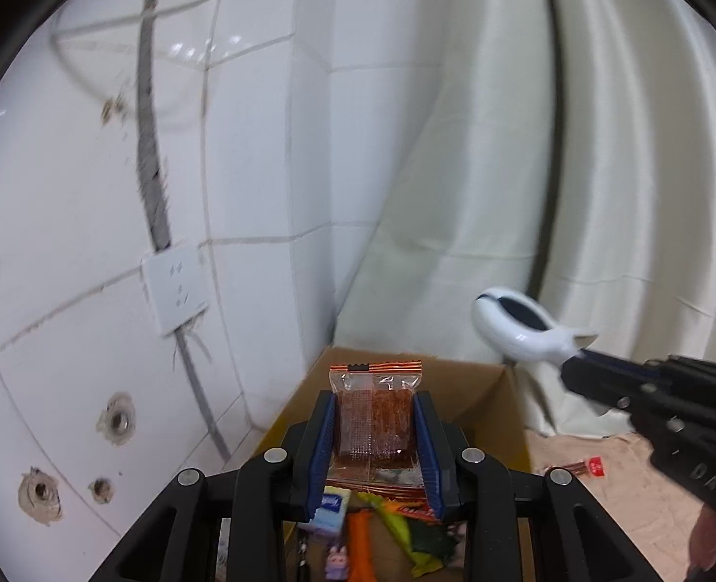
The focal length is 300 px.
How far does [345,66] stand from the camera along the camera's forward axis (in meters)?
0.354

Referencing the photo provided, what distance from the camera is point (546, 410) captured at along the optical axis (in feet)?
1.289

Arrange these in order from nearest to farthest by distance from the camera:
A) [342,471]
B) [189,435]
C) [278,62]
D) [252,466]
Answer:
1. [252,466]
2. [342,471]
3. [278,62]
4. [189,435]

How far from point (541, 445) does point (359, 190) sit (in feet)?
1.649

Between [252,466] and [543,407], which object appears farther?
[543,407]

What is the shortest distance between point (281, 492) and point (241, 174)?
354 mm

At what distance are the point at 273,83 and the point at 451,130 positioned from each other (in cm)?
21.2

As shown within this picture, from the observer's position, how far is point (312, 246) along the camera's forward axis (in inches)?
15.12

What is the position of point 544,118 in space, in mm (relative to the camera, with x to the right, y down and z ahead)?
(210, -204, 253)

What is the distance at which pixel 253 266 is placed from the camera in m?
0.362

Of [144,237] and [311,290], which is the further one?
[311,290]

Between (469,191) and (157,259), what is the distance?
0.372m

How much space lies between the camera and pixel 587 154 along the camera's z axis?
236 millimetres

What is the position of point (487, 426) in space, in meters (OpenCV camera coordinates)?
(0.166, 0.172, 0.330)

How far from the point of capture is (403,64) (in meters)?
0.344

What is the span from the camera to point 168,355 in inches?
12.61

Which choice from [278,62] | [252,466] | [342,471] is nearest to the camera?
[252,466]

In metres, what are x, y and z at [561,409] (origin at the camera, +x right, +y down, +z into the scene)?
(0.338, 0.192, 0.384)

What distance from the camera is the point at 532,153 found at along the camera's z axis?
0.275 meters

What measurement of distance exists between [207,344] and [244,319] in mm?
67

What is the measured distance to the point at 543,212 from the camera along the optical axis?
0.999 feet

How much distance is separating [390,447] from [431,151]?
29.5 cm

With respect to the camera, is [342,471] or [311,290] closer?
[342,471]
